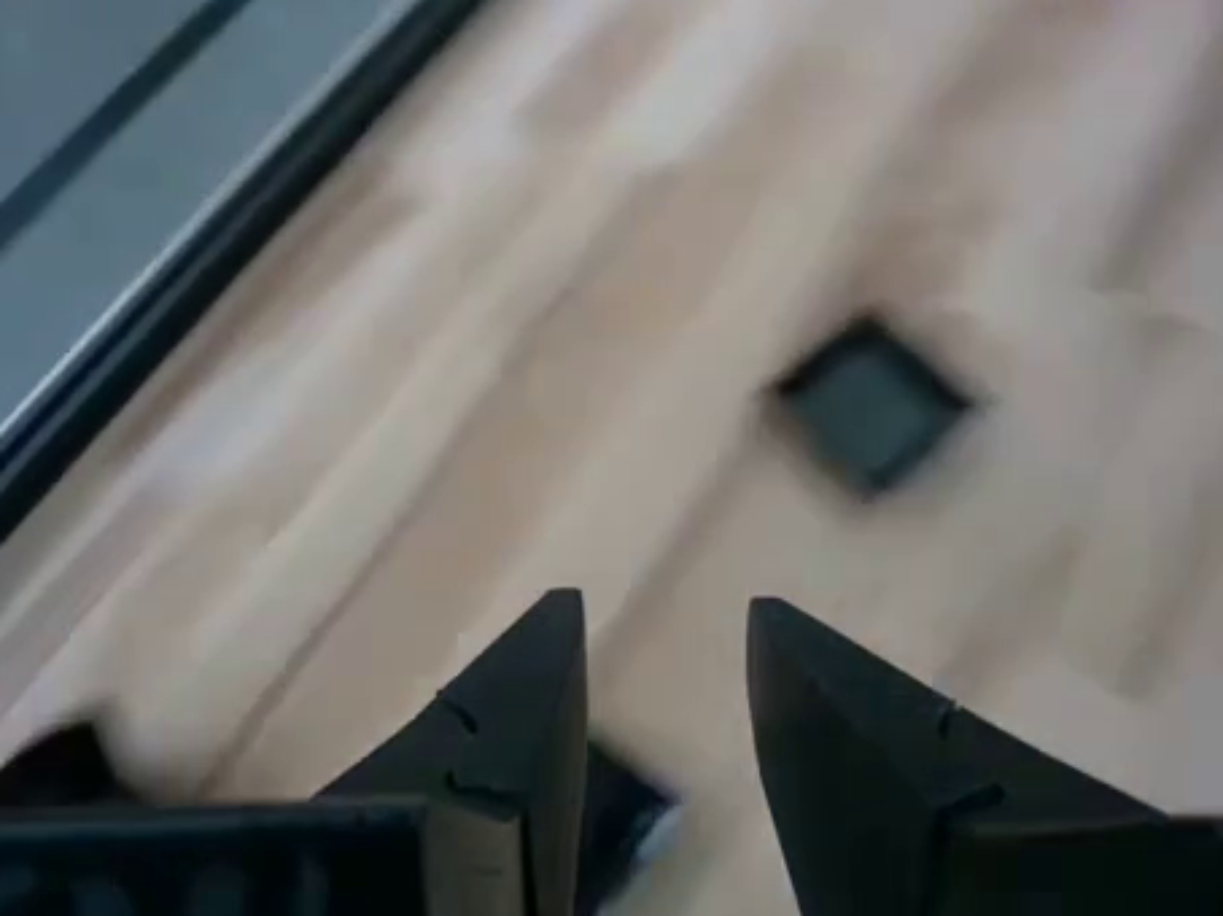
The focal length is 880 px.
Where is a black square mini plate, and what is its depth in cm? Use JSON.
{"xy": [871, 405], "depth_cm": 34.5}
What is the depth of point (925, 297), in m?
0.373
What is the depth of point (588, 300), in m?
0.382
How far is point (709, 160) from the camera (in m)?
0.404
